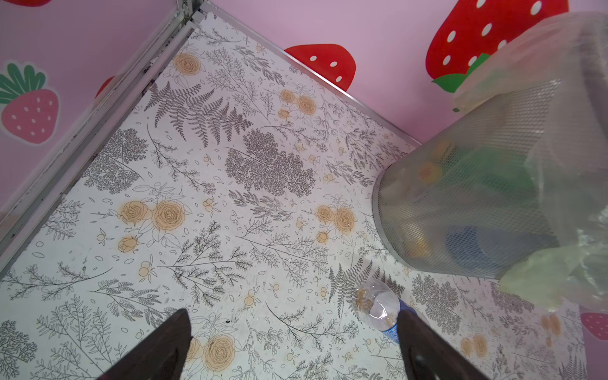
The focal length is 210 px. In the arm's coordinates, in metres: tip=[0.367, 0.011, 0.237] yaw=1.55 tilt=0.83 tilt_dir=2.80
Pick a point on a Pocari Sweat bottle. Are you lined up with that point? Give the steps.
Pocari Sweat bottle: at (376, 304)
Spot straight below the gripper: (238, 288)
Error right in the image: about 0.192 m
Error up in the image: about -0.022 m
Image right, in the arm's axes = (cos(yaw), sin(yaw)) = (cos(1.55), sin(1.55)) = (0.021, 1.000)
Image up, in the arm's axes = (-sin(yaw), cos(yaw)) = (-1.000, 0.021)
Move = error right * image right + error up * image up = 0.192 * (0.021, 1.000) + (-0.022) * (-1.000, 0.021) = (0.026, 0.192) m
New position = tip + move = (0.367, 0.011) + (0.026, 0.192) = (0.393, 0.203) m
Length of the move = sqrt(0.026^2 + 0.192^2) = 0.194 m
Lined up (within 0.02 m)? 0.194 >= 0.02, so no
